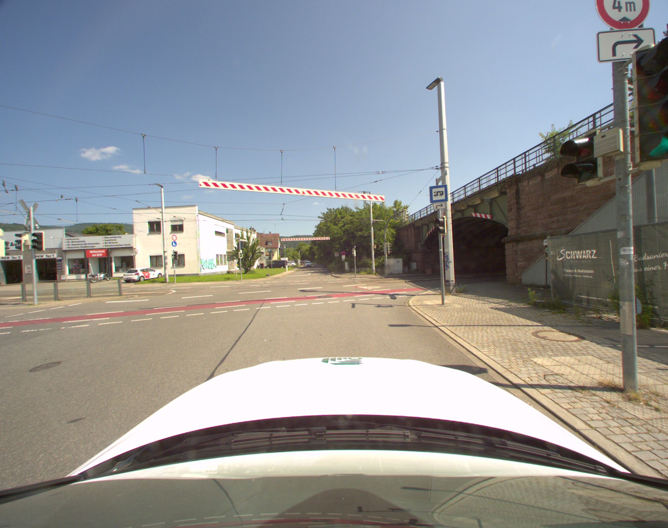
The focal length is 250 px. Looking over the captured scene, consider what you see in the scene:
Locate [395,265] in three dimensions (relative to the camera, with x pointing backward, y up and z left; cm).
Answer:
(-2882, -31, -658)

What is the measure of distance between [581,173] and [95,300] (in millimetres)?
17787

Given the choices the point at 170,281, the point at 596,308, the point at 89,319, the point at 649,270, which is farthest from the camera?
the point at 170,281

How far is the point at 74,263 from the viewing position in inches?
1262

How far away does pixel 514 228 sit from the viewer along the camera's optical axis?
1375 cm

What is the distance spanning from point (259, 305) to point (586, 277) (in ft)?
32.1

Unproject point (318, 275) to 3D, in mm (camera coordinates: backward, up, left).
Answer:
(-30780, -1643, 2463)

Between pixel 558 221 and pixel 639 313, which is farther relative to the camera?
pixel 558 221

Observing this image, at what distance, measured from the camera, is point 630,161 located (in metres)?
2.54

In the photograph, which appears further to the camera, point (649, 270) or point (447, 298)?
point (447, 298)

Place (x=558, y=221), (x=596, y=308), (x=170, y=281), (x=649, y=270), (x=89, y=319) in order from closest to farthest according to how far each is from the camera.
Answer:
(x=649, y=270)
(x=596, y=308)
(x=89, y=319)
(x=558, y=221)
(x=170, y=281)

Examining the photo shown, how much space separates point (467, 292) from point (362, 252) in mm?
22355

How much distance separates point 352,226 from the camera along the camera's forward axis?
32.8m

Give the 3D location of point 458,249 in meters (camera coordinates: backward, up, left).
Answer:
(-29.95, 1.57, -14.40)

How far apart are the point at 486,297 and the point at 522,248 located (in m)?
5.96

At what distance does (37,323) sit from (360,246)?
29.2 meters

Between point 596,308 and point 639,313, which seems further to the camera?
point 596,308

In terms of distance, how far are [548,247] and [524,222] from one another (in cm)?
249

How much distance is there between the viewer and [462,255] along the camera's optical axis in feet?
99.8

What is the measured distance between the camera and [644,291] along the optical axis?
4815 mm

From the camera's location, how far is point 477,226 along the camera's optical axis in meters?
25.8

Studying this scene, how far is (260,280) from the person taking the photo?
87.6 feet

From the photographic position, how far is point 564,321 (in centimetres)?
555
